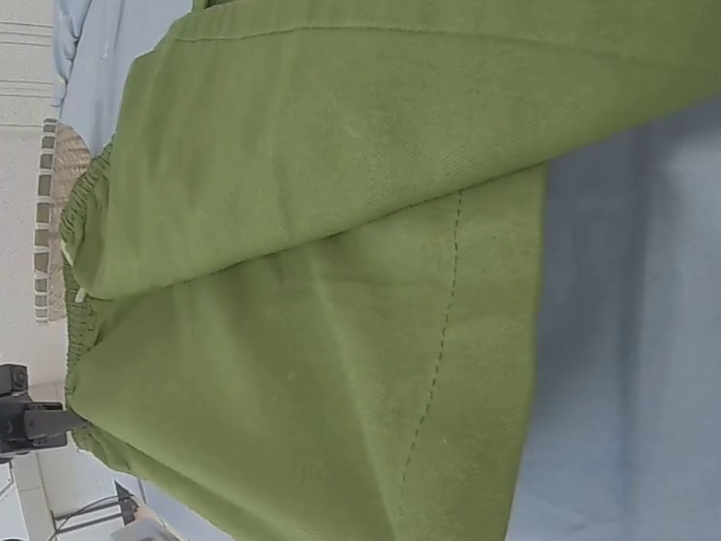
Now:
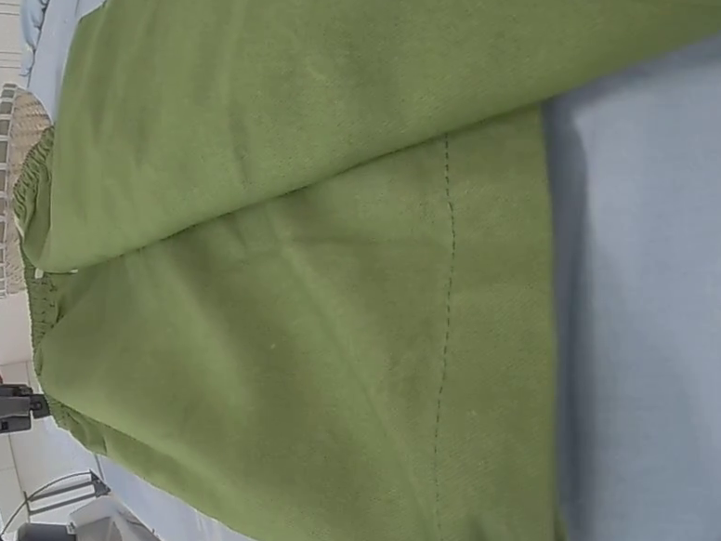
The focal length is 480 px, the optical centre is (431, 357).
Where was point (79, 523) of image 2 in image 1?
out of view
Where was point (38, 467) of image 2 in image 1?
[66, 486]
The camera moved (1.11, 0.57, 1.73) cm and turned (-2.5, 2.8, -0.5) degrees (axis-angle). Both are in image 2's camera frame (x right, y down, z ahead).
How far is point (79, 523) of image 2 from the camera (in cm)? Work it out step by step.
Same point in image 1: out of view, so can't triangulate
Estimated depth ≈ 43.8 cm
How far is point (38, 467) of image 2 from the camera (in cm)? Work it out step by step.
Same point in image 1: (66, 486)
Lens distortion: too large to triangulate
Estimated depth ≈ 260.7 cm
